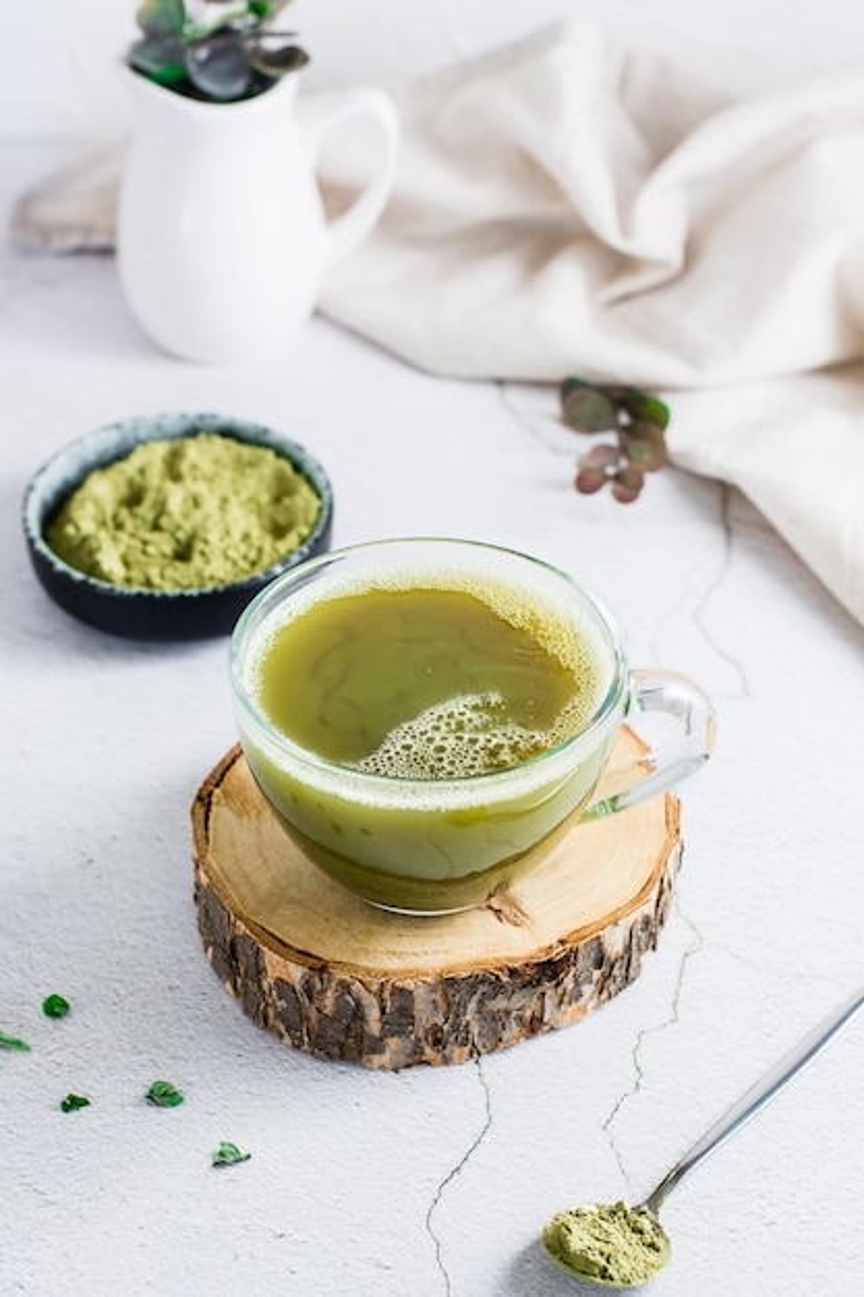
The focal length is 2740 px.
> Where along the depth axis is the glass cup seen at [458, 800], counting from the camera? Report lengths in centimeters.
Depth: 67.8 cm.
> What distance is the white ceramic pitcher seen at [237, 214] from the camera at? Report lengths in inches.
Looks like 36.7 in.
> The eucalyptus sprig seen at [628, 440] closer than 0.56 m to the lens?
No.
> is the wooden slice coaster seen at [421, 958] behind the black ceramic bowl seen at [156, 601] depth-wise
No.
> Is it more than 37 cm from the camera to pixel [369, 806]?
Yes.
